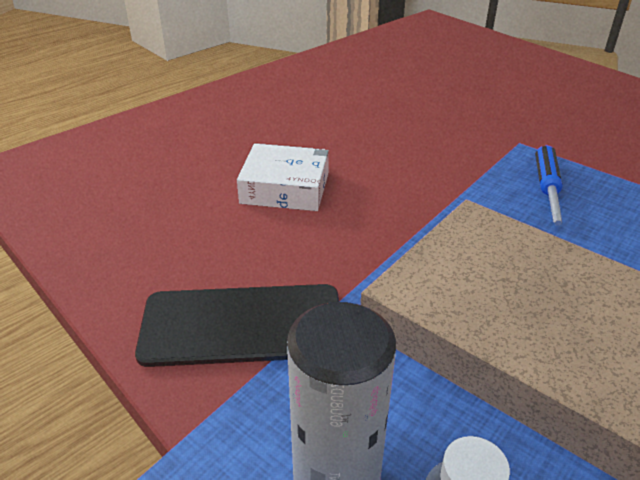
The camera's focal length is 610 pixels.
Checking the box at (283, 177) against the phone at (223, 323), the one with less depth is the phone.
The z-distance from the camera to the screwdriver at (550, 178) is 612mm.
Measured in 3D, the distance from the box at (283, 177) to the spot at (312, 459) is 326mm.
